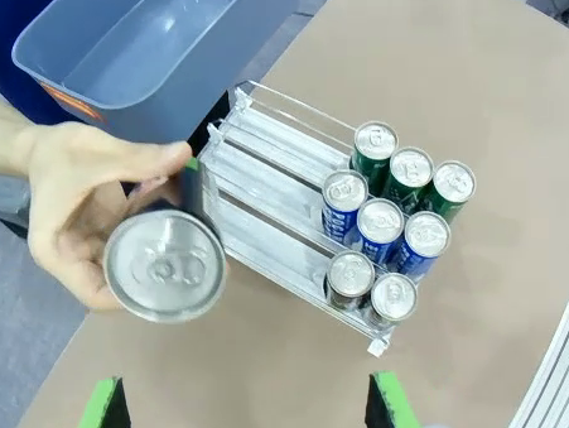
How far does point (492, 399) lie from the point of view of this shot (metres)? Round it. The camera is 0.54 metres from point (492, 399).
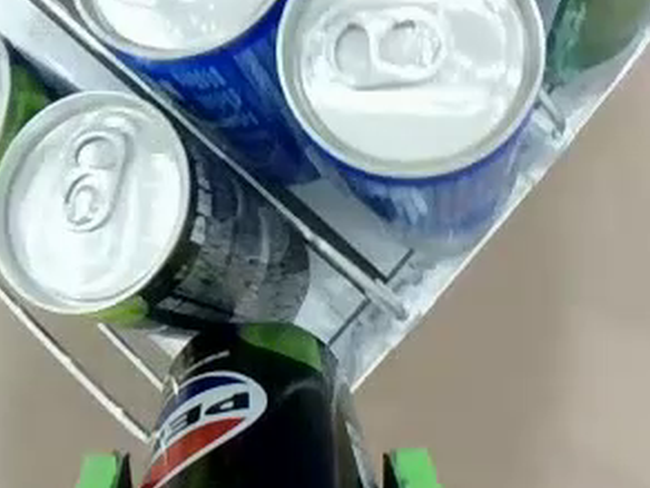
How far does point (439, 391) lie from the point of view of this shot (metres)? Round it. The camera is 0.28 metres from point (439, 391).
